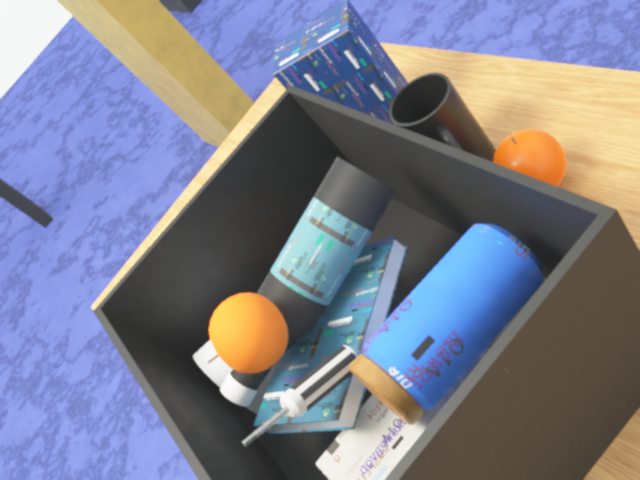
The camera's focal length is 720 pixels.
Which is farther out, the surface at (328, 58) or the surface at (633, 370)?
surface at (328, 58)
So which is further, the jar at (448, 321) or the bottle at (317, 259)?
bottle
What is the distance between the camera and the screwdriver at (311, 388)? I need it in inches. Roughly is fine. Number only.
21
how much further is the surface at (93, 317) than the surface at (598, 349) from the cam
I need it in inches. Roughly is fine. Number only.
78
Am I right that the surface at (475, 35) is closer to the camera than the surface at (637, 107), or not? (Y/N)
N
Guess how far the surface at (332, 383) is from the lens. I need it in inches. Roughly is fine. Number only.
21
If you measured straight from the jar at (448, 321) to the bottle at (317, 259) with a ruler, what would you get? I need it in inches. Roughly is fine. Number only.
6
